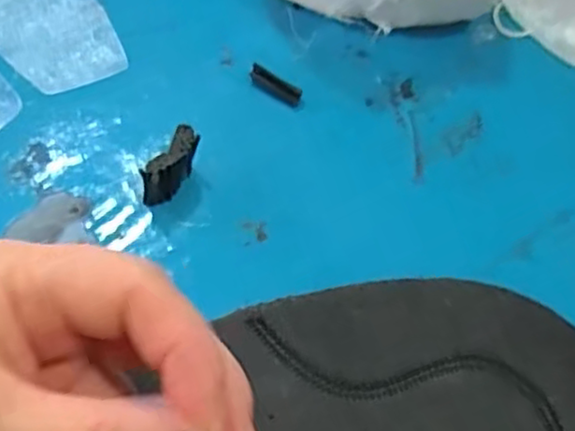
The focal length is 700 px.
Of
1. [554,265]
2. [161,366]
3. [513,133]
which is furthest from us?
[513,133]

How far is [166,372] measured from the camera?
16.3 centimetres

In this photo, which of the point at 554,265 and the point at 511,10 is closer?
the point at 554,265

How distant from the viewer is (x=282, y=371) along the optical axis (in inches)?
10.00

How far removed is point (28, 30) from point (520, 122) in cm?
23.5

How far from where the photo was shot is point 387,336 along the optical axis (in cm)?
26.4

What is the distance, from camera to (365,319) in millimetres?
267

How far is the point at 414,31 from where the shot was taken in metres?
0.347

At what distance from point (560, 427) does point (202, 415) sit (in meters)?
0.150

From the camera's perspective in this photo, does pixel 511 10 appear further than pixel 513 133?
Yes

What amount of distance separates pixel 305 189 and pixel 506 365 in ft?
0.346

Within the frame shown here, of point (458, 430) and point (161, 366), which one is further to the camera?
point (458, 430)

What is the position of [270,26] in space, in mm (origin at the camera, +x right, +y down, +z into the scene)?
(-8, -92, 346)

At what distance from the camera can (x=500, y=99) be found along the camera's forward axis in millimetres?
335

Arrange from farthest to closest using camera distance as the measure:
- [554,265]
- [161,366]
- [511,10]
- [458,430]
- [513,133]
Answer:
[511,10] > [513,133] > [554,265] > [458,430] > [161,366]

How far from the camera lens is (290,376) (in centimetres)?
25.3

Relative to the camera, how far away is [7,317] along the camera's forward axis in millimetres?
166

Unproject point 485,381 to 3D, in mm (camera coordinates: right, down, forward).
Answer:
(71, 60, 260)

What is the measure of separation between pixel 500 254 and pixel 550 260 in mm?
20

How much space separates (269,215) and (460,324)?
0.086 metres

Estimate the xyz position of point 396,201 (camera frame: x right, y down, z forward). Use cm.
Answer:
(4.6, -0.6, 30.2)

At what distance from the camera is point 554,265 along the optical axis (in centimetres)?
29.4

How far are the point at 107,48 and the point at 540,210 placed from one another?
0.688ft
